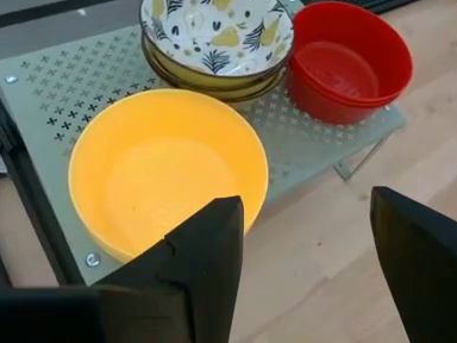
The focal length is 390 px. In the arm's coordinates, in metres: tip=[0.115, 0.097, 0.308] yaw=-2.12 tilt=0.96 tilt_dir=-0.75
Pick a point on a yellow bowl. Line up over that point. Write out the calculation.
Yellow bowl: at (168, 178)
Spot straight below the gripper: (191, 331)
Gap right in the picture ≈ -0.040 m
Gap up in the picture ≈ 0.072 m
Picture right, in the arm's axes = (cos(yaw), sin(yaw)) = (cos(-2.12), sin(-2.12)) = (-0.522, -0.853)
Picture up, in the arm's axes = (-sin(yaw), cos(yaw)) = (0.853, -0.522)
Move = gap right * picture right + gap up * picture up = -0.040 * (-0.522, -0.853) + 0.072 * (0.853, -0.522) = (0.082, -0.003) m
Target = tip + move = (0.115, 0.097) + (0.082, -0.003) = (0.197, 0.094) m
Distance to move = sqrt(0.082^2 + (-0.003)^2) = 0.082 m
Already lined up (within 0.02 m)? 0.082 >= 0.02, so no
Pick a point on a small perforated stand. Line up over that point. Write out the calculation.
Small perforated stand: at (51, 94)
Spot straight below the gripper: (191, 331)
Gap right in the picture ≈ -0.145 m
Gap up in the picture ≈ 0.157 m
Picture right, in the arm's axes = (cos(yaw), sin(yaw)) = (cos(-2.12), sin(-2.12)) = (-0.522, -0.853)
Picture up, in the arm's axes = (-sin(yaw), cos(yaw)) = (0.853, -0.522)
Move = gap right * picture right + gap up * picture up = -0.145 * (-0.522, -0.853) + 0.157 * (0.853, -0.522) = (0.210, 0.042) m
Target = tip + move = (0.115, 0.097) + (0.210, 0.042) = (0.325, 0.139) m
Distance to move = sqrt(0.210^2 + 0.042^2) = 0.214 m
Already lined up (within 0.02 m)? 0.214 >= 0.02, so no
